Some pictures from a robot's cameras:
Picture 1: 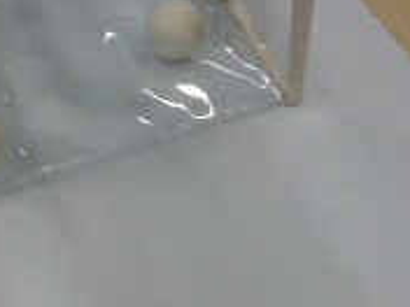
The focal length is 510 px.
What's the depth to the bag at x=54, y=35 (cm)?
approximately 35.9 centimetres
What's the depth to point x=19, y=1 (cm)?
approximately 37.1 centimetres
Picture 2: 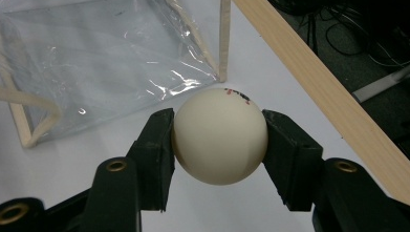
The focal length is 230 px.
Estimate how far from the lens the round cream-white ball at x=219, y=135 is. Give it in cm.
approximately 7.8 centimetres
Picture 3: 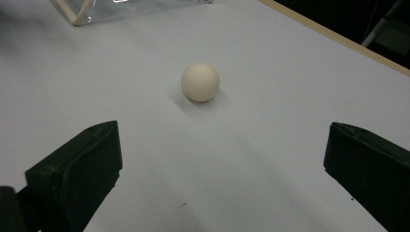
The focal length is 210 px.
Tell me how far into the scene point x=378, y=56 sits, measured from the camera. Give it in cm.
approximately 38.9 centimetres
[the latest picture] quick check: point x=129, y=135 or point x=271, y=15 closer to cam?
point x=129, y=135
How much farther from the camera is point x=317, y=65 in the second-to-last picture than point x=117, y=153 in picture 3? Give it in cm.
31.9 centimetres
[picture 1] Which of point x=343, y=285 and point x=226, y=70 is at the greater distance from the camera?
point x=226, y=70
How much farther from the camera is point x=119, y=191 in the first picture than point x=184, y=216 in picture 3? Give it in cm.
15.1 centimetres
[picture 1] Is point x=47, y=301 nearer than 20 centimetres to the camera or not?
no
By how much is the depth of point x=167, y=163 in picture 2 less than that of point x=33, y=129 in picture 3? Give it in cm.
9.8 centimetres
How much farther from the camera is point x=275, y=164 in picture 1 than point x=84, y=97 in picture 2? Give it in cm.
6.2 centimetres
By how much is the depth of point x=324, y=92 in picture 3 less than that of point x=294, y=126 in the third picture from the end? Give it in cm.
8.2 centimetres
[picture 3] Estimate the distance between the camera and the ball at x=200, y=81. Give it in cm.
approximately 20.1 centimetres
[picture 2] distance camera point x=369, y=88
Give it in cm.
approximately 123.6 centimetres
